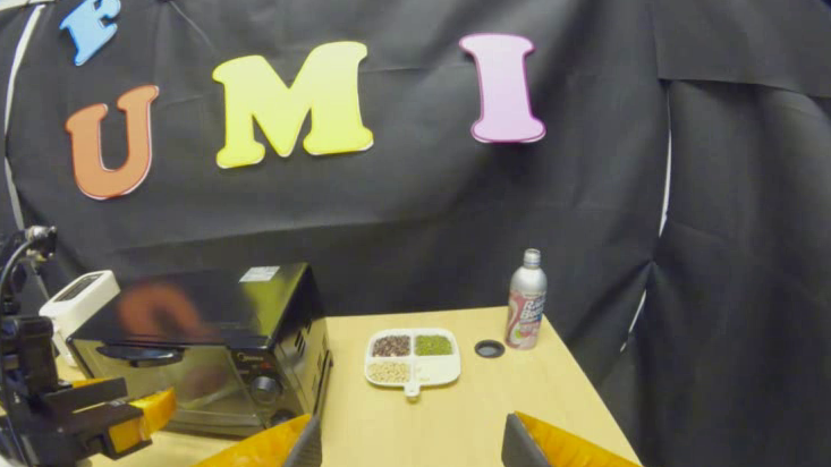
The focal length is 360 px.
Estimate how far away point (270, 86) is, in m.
0.602
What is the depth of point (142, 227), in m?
0.692
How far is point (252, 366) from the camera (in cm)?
35.9
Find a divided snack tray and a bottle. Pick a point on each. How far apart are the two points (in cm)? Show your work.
Divided snack tray: pixel (430, 368), depth ≈ 57.0 cm
Bottle: pixel (531, 283), depth ≈ 57.2 cm
Offset in the image plane ≈ 22.9 cm
Depth offset = 57.2 - 57.0 = 0.2 cm
Total distance = √(offset in the image plane² + depth offset²) = √(22.9² + 0.2²) = 22.9 cm
